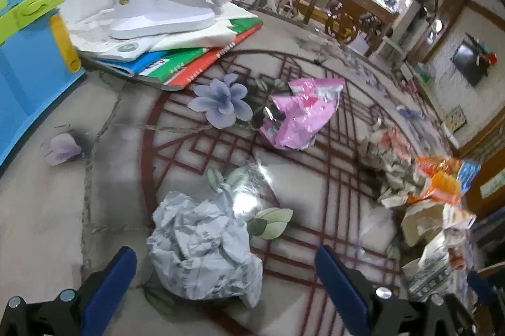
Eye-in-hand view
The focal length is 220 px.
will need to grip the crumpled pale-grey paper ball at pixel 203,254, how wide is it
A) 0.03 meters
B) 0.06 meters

B

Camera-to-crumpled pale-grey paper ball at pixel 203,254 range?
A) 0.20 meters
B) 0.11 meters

B

